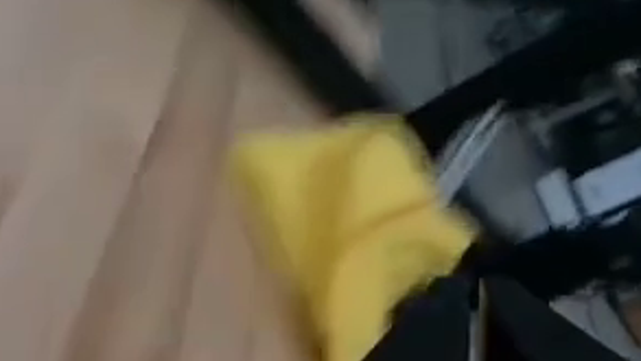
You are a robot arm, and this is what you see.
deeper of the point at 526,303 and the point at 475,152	The point at 475,152.
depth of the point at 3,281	10.7 inches.
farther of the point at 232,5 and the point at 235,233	The point at 232,5.
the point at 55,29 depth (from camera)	13.8 inches.
